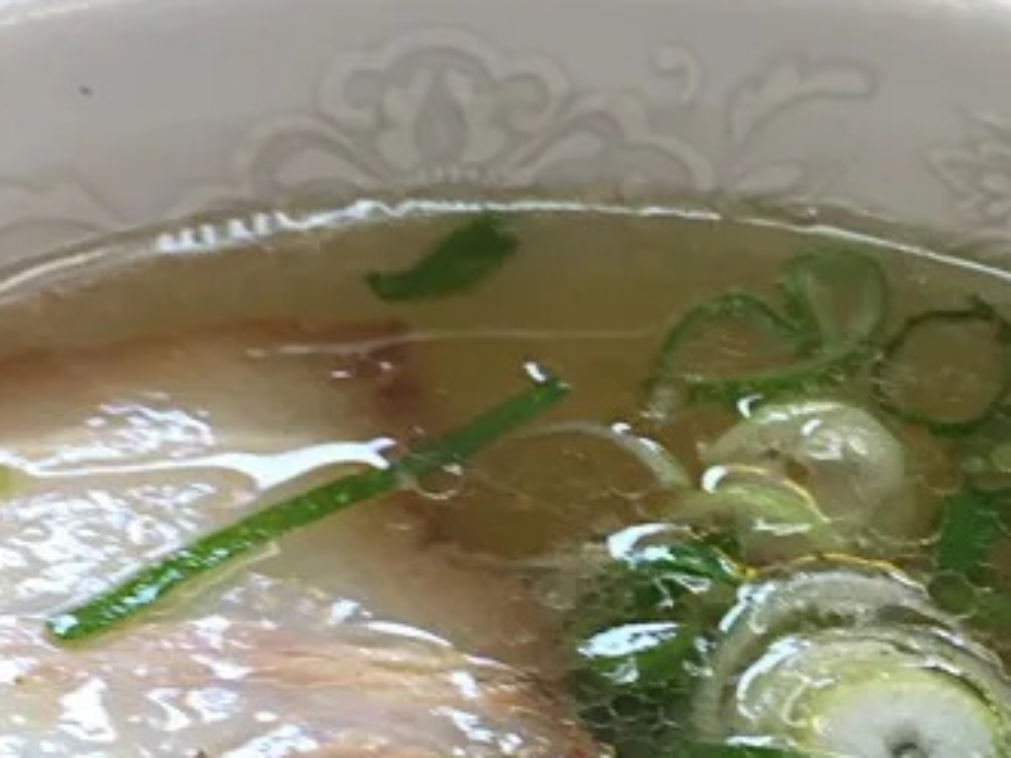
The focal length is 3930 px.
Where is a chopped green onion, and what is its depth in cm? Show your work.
Position in the image: (302, 509)
Endpoints: (53, 631), (564, 388)
Span in pixels = sqrt((564 - 53)**2 + (631 - 388)**2) = 566 px
True span ~ 4.0 cm
Depth = focal length * true span / span in pixels = 3930 * 4.0 / 566 = 27.8 cm
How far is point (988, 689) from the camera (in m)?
0.28
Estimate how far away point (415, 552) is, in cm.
28.4
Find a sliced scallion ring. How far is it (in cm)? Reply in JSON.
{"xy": [887, 704], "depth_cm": 27.2}
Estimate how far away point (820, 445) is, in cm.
29.4
